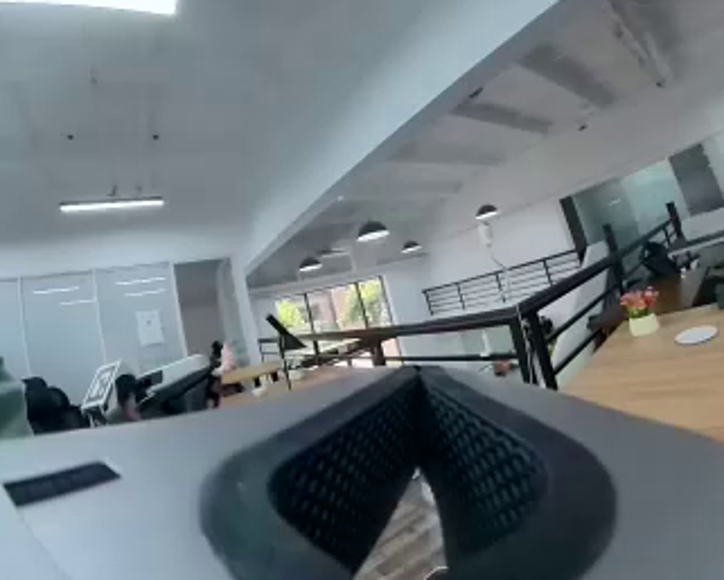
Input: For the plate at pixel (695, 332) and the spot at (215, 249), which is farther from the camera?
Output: the spot at (215, 249)
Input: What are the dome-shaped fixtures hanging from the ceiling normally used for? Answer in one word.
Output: Lighting
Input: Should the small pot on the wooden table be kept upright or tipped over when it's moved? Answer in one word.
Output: Upright
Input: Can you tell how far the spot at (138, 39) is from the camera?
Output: about 2.26 m
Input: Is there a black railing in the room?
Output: Yes, a black railing runs across the middle of the view.
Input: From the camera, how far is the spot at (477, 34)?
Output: about 1.21 m
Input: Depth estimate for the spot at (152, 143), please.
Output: about 3.93 m
